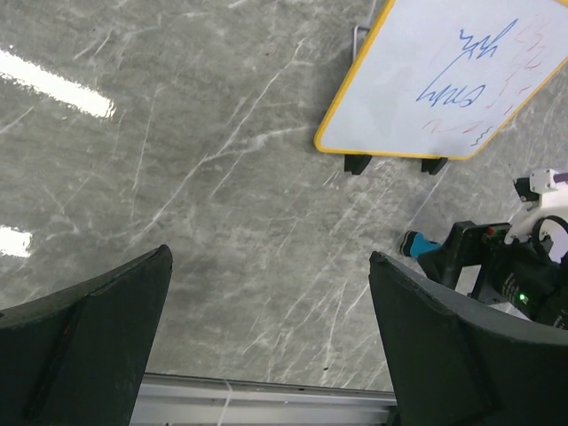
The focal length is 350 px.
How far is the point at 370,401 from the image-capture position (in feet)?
1.727

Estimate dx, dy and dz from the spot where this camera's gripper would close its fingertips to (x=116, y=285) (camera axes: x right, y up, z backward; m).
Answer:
(-0.043, -0.003, 0.047)

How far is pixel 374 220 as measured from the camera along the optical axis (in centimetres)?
47.6

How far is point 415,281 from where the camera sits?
106 mm

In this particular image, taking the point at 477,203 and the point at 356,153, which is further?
the point at 477,203

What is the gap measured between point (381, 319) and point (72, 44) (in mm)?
306

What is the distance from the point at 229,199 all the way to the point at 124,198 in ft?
0.331

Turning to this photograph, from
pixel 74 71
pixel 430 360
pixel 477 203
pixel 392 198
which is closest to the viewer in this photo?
pixel 430 360

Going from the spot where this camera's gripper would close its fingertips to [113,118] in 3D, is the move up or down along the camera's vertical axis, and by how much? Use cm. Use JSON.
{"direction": "up", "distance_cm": 10.1}

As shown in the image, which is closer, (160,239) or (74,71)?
(74,71)

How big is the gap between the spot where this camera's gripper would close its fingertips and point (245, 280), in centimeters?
24.5

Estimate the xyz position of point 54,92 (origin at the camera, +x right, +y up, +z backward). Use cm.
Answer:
(-18.1, 9.7, -27.3)

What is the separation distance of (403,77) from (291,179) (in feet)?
0.513

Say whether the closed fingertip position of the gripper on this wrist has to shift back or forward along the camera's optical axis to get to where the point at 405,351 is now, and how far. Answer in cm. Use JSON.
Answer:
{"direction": "back", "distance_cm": 4.3}

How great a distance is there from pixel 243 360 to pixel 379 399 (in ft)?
0.877

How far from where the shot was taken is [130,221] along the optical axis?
316mm

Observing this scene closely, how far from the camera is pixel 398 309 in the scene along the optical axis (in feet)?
0.370

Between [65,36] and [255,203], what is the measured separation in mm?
220

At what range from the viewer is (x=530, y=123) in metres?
0.657

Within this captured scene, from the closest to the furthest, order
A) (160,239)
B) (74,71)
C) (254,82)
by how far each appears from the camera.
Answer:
(74,71) < (160,239) < (254,82)

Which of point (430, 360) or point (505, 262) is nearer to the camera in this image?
point (430, 360)

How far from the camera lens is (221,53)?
0.337m

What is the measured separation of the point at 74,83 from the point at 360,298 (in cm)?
41.1

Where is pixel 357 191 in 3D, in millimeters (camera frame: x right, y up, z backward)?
(97, 31, -452)

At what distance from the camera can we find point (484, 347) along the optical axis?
0.065 m

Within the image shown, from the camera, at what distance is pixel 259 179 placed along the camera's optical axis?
1.238 feet

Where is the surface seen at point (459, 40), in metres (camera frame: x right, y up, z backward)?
(0.171, 0.170, -0.334)
